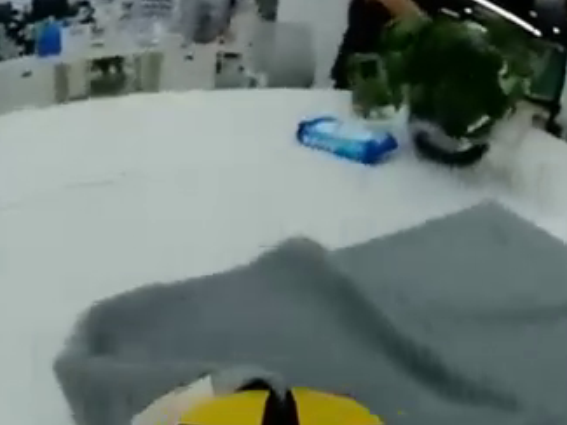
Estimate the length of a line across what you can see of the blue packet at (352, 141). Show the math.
Physical size ≈ 17.2 cm
Endpoints: (298, 126), (390, 152)
Apparent size = sqrt((390 - 298)^2 + (152 - 126)^2) = 96 px
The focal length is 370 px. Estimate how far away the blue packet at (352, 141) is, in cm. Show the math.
Distance = focal length * physical size / apparent size = 370 * 17.2 / 96 = 66.3 cm
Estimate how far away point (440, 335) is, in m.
0.273
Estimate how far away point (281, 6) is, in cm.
348.2
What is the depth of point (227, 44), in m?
2.870
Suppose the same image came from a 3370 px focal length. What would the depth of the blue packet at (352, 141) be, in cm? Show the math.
Distance = focal length * physical size / apparent size = 3370 * 17.2 / 96 = 603.8 cm
